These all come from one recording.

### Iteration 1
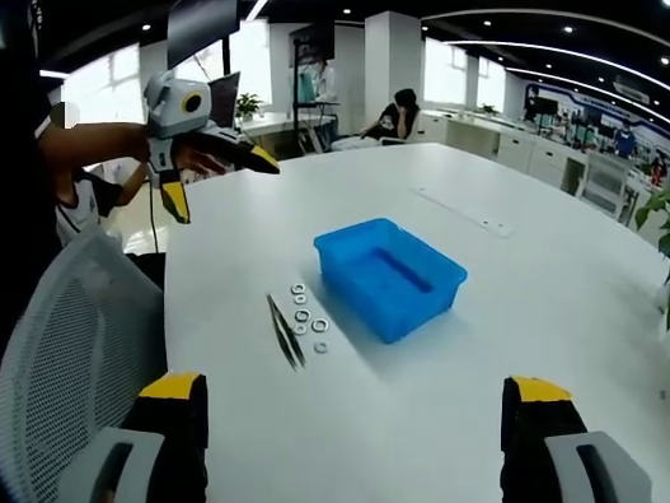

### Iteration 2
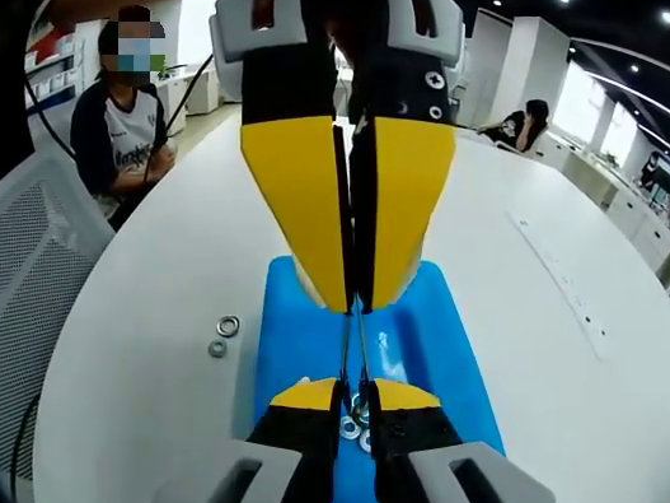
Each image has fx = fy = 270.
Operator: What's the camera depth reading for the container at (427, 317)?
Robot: 183mm
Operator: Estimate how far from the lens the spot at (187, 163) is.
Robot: 407mm
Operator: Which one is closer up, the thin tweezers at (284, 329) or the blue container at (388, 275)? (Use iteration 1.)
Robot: The thin tweezers
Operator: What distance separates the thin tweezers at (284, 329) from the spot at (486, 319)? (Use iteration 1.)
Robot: 244mm
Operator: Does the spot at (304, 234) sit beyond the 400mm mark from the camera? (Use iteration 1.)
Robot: Yes
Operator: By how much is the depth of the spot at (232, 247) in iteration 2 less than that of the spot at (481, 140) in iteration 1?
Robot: 2541mm
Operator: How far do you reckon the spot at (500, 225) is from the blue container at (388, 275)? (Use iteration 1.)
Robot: 306mm
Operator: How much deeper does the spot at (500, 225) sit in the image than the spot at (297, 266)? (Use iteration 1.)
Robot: 87mm
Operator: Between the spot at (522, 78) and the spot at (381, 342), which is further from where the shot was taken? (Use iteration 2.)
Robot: The spot at (522, 78)
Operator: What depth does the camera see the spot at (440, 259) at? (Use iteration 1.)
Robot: 310mm
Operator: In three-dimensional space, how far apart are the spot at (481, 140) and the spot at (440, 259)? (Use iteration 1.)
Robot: 3314mm
